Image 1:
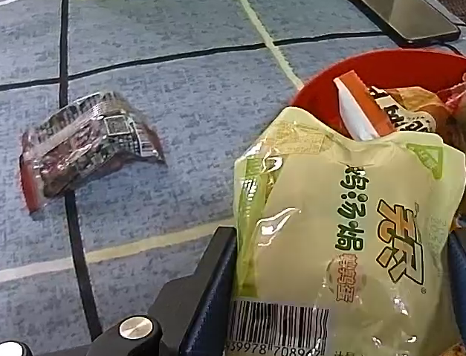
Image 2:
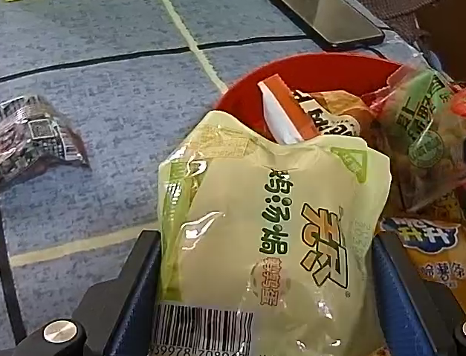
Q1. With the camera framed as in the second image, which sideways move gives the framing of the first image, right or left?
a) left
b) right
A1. a

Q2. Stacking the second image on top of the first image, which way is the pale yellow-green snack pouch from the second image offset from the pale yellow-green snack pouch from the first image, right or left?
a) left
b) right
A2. a

